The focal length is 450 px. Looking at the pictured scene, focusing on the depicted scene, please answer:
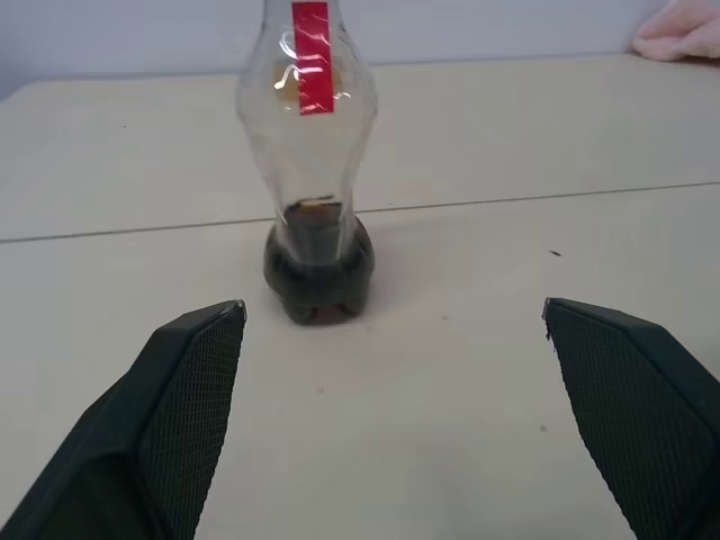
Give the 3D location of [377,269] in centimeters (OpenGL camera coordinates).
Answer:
(1.0, 0.3, -26.2)

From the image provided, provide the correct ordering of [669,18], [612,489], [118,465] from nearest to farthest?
[118,465] → [612,489] → [669,18]

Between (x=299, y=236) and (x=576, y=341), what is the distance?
129 mm

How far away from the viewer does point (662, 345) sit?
0.231 feet

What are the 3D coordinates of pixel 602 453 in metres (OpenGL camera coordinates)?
(0.044, -0.033, -0.080)

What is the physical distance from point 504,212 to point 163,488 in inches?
11.26

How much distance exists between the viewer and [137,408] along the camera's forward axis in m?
0.060

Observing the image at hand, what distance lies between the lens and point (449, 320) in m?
0.227

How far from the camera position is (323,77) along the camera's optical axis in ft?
0.495

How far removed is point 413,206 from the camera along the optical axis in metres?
0.316

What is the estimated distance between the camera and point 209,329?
8.1 centimetres

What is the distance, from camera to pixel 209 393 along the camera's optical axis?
0.078 m

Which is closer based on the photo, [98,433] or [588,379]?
[98,433]

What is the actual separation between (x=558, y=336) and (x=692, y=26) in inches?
28.27

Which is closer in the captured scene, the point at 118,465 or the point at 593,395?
the point at 118,465

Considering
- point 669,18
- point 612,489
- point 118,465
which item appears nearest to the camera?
point 118,465

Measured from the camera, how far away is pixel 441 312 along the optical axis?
23.2 centimetres

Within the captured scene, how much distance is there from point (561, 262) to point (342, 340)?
5.52 inches

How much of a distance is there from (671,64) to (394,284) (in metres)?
0.627

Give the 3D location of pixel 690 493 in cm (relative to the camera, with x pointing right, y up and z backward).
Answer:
(4.6, -3.0, -6.1)

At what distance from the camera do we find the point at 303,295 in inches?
8.23

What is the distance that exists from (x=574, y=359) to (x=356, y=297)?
14.1cm

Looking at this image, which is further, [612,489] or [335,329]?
[335,329]
